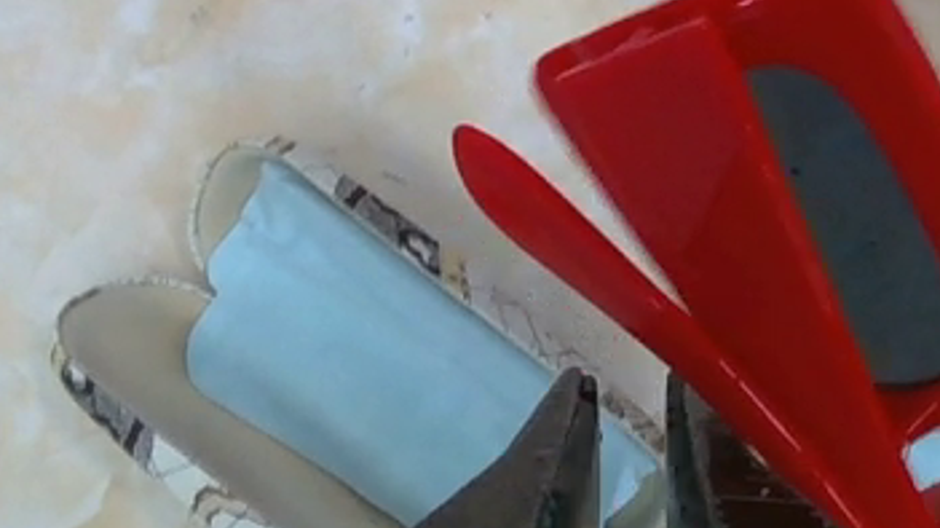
1. Must the jaws be moved left so they line up with the light blue cloth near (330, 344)? (Y/N)
Y
2. How far is the light blue cloth in front of your fingers, counting only the direction they point in cm?
10.0 centimetres
